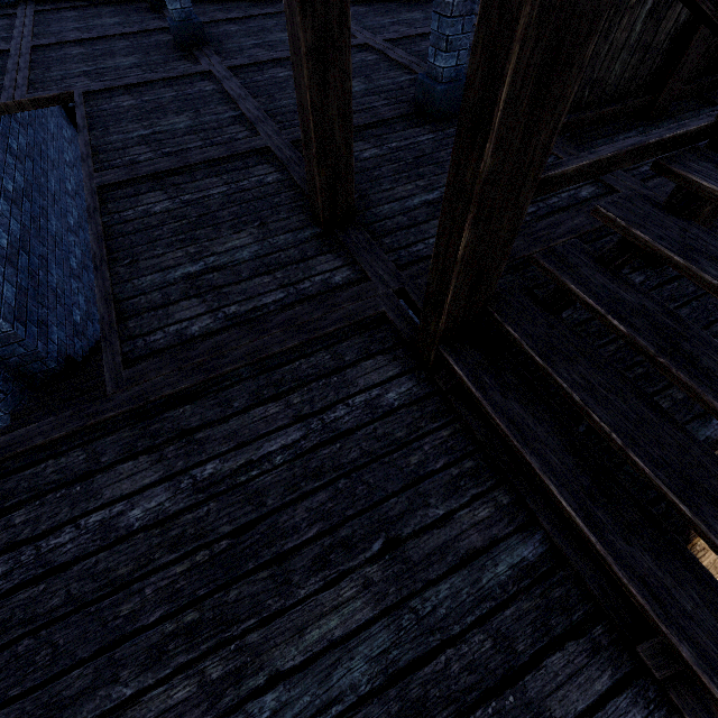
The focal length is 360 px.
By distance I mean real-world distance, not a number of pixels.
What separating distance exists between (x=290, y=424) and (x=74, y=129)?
1426cm

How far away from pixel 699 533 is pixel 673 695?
0.71 m

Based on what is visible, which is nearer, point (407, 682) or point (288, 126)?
point (407, 682)

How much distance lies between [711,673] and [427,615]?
1.05 metres

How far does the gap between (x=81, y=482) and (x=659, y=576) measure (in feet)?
9.66

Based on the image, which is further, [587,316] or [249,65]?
[249,65]

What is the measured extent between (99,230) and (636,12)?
5.74 meters

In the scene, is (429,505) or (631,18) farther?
(631,18)

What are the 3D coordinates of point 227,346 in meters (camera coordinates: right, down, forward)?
(-0.96, -0.09, 2.62)

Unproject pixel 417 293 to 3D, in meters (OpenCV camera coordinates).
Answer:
(0.48, -0.53, 2.91)

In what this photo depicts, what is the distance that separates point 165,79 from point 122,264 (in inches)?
181

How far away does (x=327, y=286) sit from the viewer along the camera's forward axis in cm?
301

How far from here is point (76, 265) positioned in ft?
22.4

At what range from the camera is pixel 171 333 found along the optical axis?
2736mm

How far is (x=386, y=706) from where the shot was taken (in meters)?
1.53

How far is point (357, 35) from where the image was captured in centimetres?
695

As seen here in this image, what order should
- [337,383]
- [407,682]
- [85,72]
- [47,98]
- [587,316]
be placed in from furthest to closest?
1. [85,72]
2. [47,98]
3. [587,316]
4. [337,383]
5. [407,682]

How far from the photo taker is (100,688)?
1.58 m

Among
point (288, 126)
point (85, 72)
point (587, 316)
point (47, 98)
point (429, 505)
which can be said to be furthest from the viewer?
point (85, 72)

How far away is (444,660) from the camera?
162cm

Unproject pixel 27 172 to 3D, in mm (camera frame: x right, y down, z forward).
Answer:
(-5876, -3311, 6363)

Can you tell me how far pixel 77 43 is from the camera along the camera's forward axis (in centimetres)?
699

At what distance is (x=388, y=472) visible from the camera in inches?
82.9
